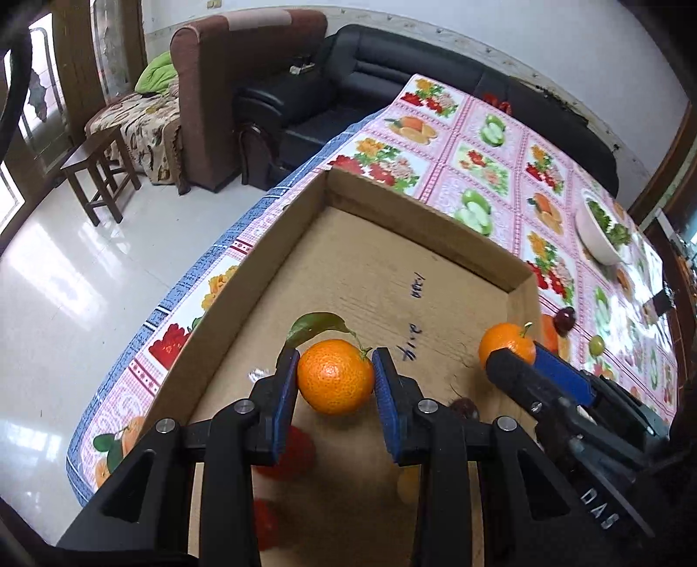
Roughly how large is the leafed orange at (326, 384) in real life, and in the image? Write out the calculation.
Physical span ≈ 3.0 cm
Edge pixels: (308, 403), (360, 351)
Span in pixels = sqrt((360 - 308)^2 + (403 - 351)^2) = 74 px
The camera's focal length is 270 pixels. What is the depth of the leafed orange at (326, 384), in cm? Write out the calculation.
Depth = focal length * physical span / span in pixels = 270 * 3.0 / 74 = 10.9 cm
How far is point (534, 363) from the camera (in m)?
0.119
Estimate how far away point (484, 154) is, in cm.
34.2
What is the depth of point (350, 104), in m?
1.180
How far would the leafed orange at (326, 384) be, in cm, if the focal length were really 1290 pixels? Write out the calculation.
Depth = focal length * physical span / span in pixels = 1290 * 3.0 / 74 = 52.3 cm
